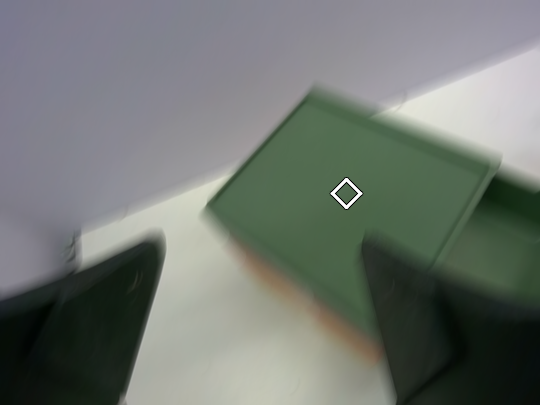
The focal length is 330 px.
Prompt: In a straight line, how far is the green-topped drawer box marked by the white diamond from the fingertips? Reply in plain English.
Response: Straight-line range from the fingertips to the green-topped drawer box marked by the white diamond: 0.17 metres.

